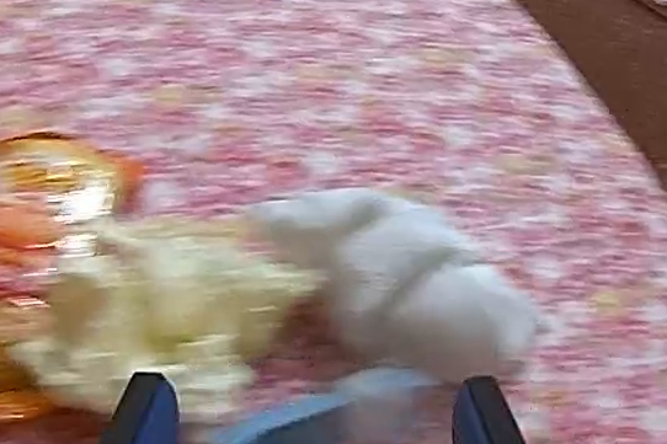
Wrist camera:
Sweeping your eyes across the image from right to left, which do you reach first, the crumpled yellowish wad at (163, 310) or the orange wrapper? the crumpled yellowish wad
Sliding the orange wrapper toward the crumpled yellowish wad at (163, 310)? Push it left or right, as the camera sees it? right
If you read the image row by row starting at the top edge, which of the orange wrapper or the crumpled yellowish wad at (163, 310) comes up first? the orange wrapper
